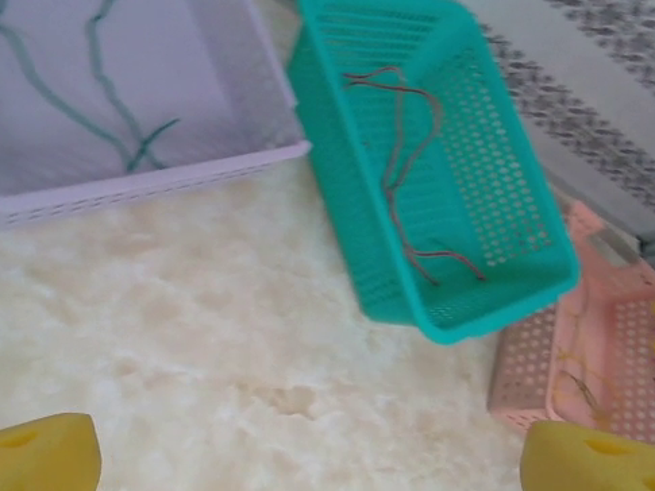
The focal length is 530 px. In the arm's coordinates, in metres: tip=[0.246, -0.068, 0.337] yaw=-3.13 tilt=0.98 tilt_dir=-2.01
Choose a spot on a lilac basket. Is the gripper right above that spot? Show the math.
Lilac basket: at (127, 185)
Where the gripper would land: (38, 459)
Error right in the image ≈ 0.013 m
Error up in the image ≈ 0.171 m
Image right, in the arm's axes = (cos(yaw), sin(yaw)) = (cos(-3.13), sin(-3.13)) = (-1.000, -0.012)
Image up, in the arm's axes = (-sin(yaw), cos(yaw)) = (0.012, -1.000)
Move = error right · image right + error up · image up = 0.013 · (-1.000, -0.012) + 0.171 · (0.012, -1.000) = (-0.011, -0.171) m
Goal = tip + move = (0.246, -0.068) + (-0.011, -0.171) = (0.235, -0.239) m
Length of the move = √((-0.011)² + (-0.171)²) = 0.171 m
Lined up (within 0.02 m)? 0.171 ≥ 0.02, so no
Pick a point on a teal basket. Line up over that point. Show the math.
Teal basket: at (350, 212)
Where the gripper would land: (38, 459)
Error right in the image ≈ 0.220 m
Error up in the image ≈ 0.216 m
Image right, in the arm's axes = (cos(yaw), sin(yaw)) = (cos(-3.13), sin(-3.13)) = (-1.000, -0.012)
Image up, in the arm's axes = (-sin(yaw), cos(yaw)) = (0.012, -1.000)
Move = error right · image right + error up · image up = 0.220 · (-1.000, -0.012) + 0.216 · (0.012, -1.000) = (-0.217, -0.219) m
Goal = tip + move = (0.246, -0.068) + (-0.217, -0.219) = (0.029, -0.287) m
Length of the move = √((-0.217)² + (-0.219)²) = 0.308 m
Already lined up (within 0.02 m)? 0.308 ≥ 0.02, so no
